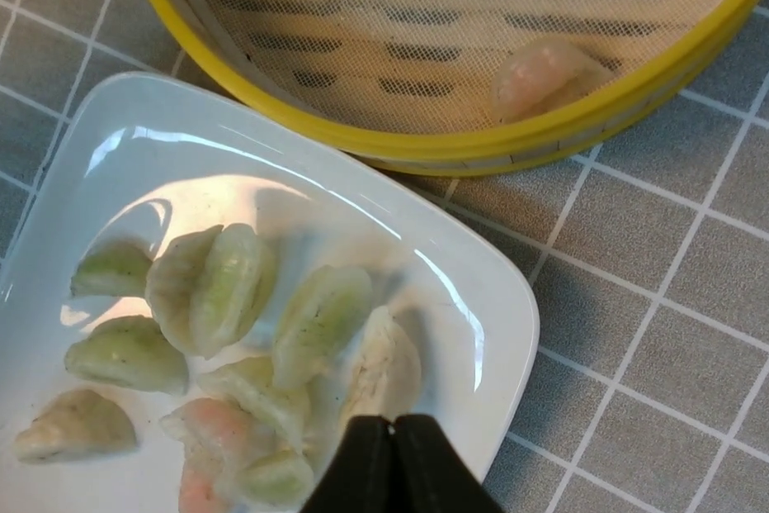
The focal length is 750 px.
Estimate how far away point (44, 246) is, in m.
0.372
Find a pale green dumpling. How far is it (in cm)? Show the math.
Position in the image: (329, 304)
Edge pixels: (274, 376), (361, 268)
Size in pixels = sqrt((361 - 274)^2 + (376 - 268)^2) = 139 px
Physical size: about 5.9 cm
Depth = focal length * physical size / size in pixels = 750 * 5.9 / 139 = 31.8 cm
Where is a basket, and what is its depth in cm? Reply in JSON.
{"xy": [359, 50], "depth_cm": 31.7}
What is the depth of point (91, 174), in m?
0.367
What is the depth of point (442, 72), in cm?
30.6
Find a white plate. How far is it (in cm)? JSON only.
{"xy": [175, 163], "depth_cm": 36.1}
